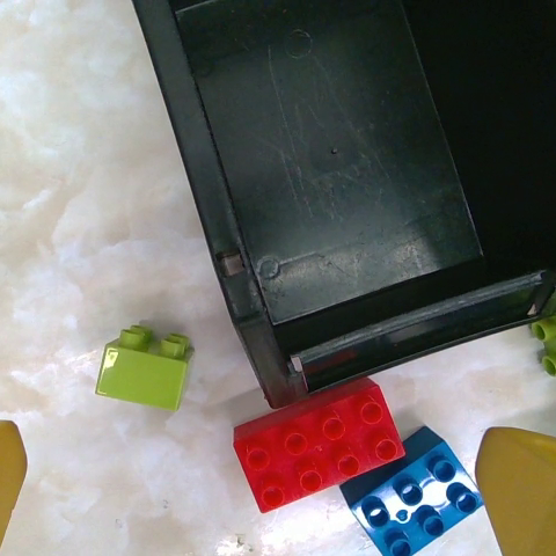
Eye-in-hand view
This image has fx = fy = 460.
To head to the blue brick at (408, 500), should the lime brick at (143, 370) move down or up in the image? down
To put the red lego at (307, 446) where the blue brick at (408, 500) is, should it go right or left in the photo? right
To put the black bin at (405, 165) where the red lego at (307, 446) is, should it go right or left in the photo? left
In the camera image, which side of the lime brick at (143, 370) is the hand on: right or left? right
